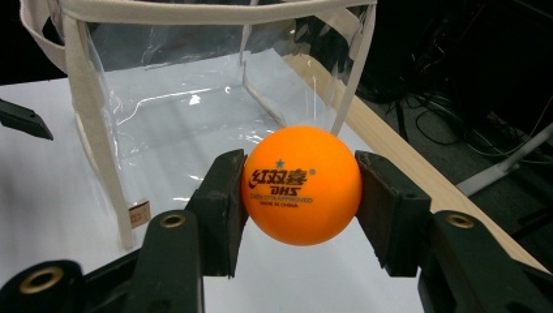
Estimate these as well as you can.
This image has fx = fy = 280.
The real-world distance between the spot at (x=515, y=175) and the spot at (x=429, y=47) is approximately 81.8 centimetres.
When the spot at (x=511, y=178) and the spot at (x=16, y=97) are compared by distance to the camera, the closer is the spot at (x=16, y=97).
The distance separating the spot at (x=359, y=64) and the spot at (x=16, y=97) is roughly 42.4 centimetres.
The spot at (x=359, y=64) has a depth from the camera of 27.9 centimetres.
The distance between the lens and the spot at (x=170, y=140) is 36.4 centimetres.
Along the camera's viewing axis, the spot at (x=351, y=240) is 31.7 centimetres out.
